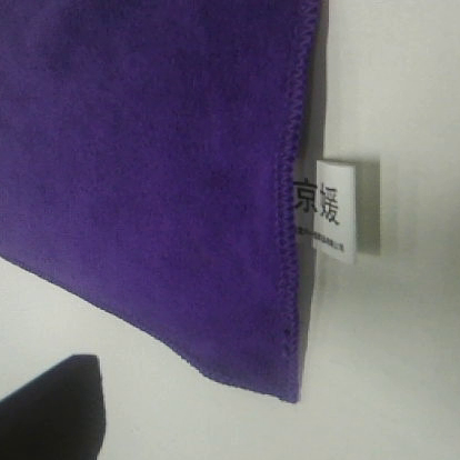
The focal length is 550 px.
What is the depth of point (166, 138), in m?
0.16
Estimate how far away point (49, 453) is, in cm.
9.7
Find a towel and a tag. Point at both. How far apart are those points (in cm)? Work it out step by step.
Towel: pixel (127, 128), depth ≈ 16.9 cm
Tag: pixel (327, 200), depth ≈ 13.3 cm
Difference in the image plane ≈ 6.4 cm
Depth difference = 16.9 - 13.3 = 3.6 cm
Straight-line distance = √(difference in the image plane² + depth difference²) = √(6.4² + 3.6²) = 7.3 cm
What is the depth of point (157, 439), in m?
0.21
